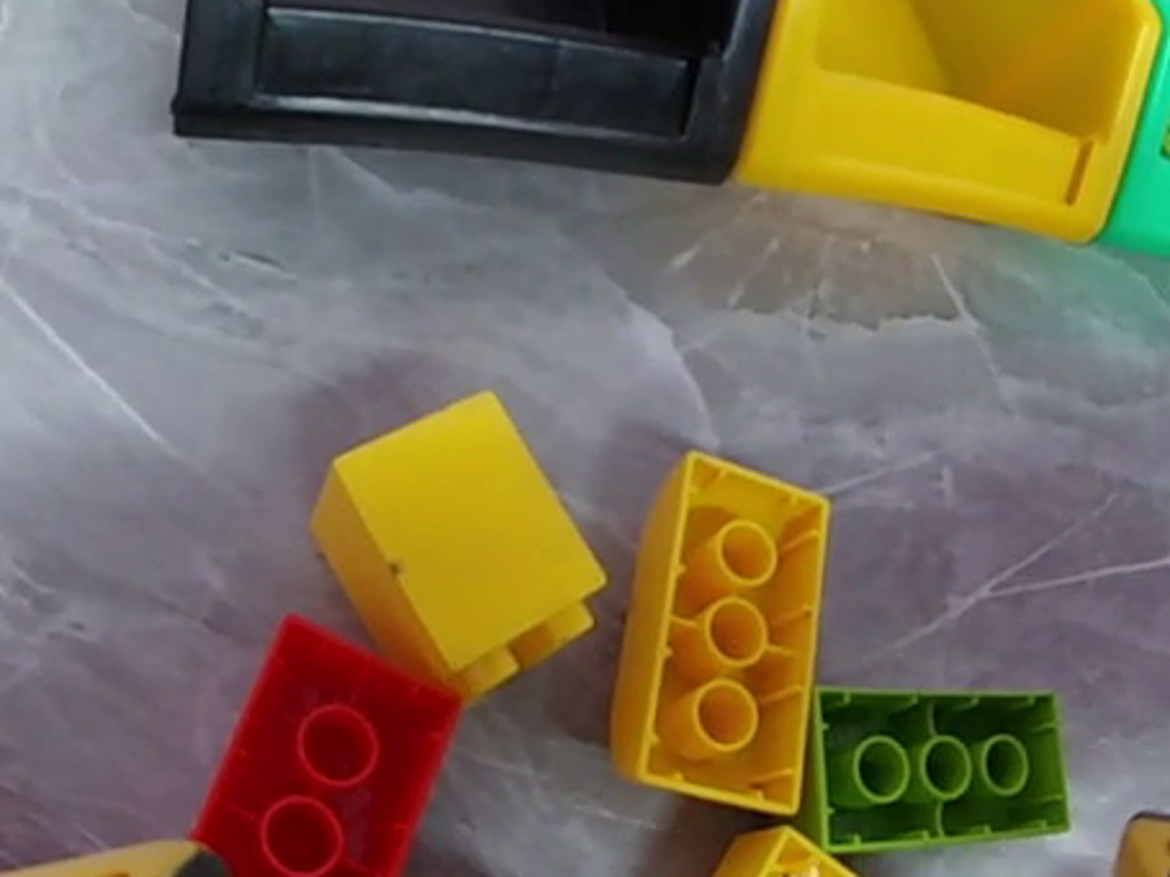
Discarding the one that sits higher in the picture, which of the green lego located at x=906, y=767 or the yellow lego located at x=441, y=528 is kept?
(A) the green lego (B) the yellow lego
(A)
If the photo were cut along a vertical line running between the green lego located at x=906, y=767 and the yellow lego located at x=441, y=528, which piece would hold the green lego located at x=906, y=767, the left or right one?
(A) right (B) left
(A)
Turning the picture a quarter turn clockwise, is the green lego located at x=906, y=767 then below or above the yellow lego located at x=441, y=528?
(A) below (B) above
(A)
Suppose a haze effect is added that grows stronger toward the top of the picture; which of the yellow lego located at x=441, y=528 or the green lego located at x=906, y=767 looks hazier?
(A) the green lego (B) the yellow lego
(B)
